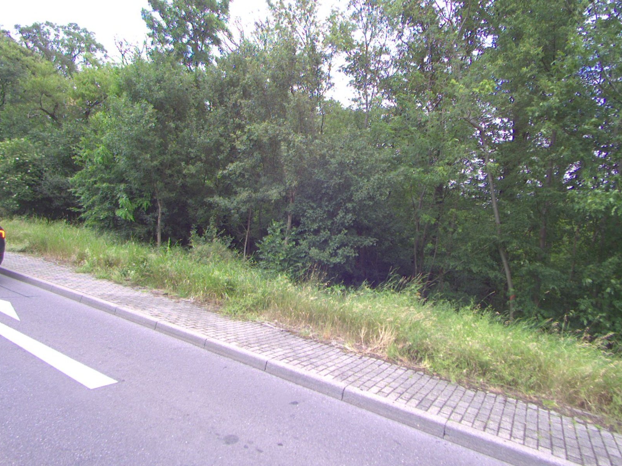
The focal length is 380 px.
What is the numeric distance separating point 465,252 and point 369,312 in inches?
276

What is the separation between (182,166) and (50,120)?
47.8ft

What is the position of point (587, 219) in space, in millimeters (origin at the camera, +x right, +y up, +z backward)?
(7021, 319, -9684)

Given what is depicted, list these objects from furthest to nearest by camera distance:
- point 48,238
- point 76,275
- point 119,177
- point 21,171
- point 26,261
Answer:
point 21,171 → point 119,177 → point 48,238 → point 26,261 → point 76,275

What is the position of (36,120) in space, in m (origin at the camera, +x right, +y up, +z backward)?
(-16.24, 6.43, -23.07)

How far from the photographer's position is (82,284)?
755 cm

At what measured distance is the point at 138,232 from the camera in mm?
15184

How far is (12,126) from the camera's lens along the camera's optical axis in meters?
21.7

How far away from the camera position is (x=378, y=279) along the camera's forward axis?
14325mm

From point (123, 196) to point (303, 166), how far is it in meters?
8.68

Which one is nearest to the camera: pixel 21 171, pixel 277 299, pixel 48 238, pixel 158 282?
pixel 277 299

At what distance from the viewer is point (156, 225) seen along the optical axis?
16.4 m

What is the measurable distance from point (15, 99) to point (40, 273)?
19.8 metres

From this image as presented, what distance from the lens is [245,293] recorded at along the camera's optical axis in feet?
22.5

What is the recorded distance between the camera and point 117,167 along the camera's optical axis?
16025 mm

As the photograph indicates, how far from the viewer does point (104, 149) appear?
16003 millimetres

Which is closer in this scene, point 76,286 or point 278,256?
point 76,286

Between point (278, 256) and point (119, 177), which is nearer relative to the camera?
point (278, 256)

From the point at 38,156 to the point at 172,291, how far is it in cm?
1684

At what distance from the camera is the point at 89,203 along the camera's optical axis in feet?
53.6

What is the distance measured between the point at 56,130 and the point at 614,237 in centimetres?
2651

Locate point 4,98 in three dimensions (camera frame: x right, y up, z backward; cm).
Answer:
(-1736, 729, -2210)

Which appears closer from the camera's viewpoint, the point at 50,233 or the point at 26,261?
the point at 26,261
